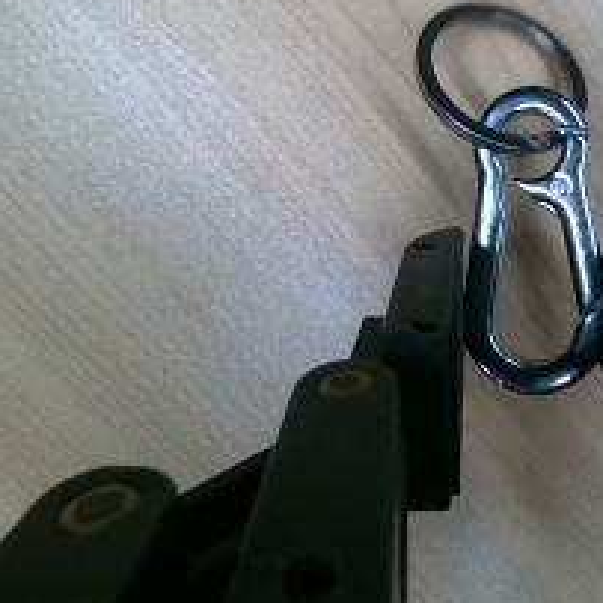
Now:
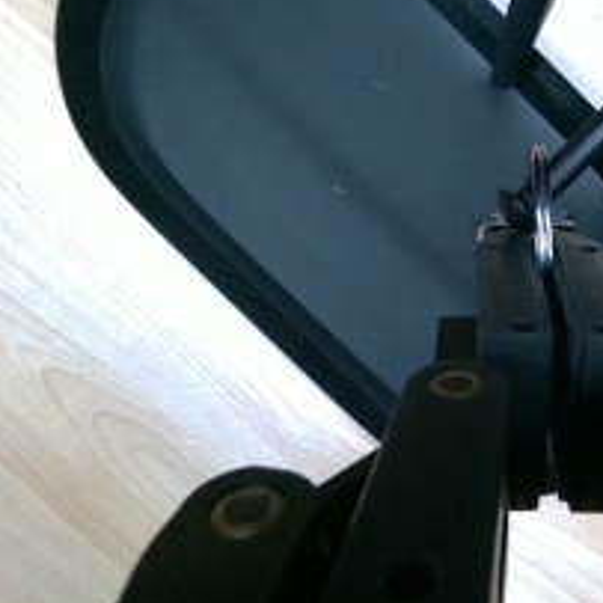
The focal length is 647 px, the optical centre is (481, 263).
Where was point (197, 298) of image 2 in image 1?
out of view
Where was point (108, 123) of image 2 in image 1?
out of view
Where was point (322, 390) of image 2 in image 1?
out of view
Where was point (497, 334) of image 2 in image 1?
on the gripper
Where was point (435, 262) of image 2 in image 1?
out of view
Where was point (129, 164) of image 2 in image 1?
out of view
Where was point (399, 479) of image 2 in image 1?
on the gripper
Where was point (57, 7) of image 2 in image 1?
out of view
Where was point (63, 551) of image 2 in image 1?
[100, 123]
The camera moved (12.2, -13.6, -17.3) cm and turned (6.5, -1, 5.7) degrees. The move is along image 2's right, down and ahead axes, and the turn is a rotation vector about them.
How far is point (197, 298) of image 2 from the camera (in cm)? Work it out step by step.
Same point in image 1: out of view, so can't triangulate
Estimated depth ≈ 28.4 cm
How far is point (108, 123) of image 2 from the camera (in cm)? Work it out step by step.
Same point in image 1: out of view, so can't triangulate
Estimated depth ≈ 27.5 cm
